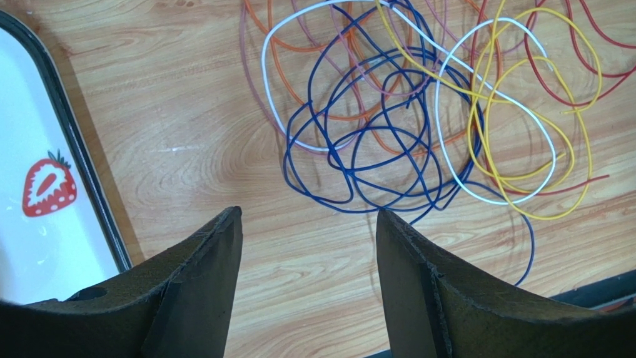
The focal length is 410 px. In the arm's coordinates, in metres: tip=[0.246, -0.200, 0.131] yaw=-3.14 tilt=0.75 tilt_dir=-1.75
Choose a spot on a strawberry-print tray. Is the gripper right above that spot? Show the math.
Strawberry-print tray: pixel (6, 198)
Spot straight below the gripper: (278, 171)
Gap right in the image ≈ -0.162 m
Gap up in the image ≈ -0.013 m
Image right, in the arm's axes = (cos(yaw), sin(yaw)) = (cos(-3.14), sin(-3.14)) = (-1.000, -0.002)
Image up, in the arm's axes = (-sin(yaw), cos(yaw)) = (0.002, -1.000)
Move = gap right × image right + gap up × image up = -0.162 × (-1.000, -0.002) + (-0.013) × (0.002, -1.000) = (0.162, 0.013) m
Target = tip + move = (0.246, -0.200) + (0.162, 0.013) = (0.408, -0.187) m
Length of the move = √(0.162² + 0.013²) = 0.163 m
Lined up (within 0.02 m)? 0.163 ≥ 0.02, so no
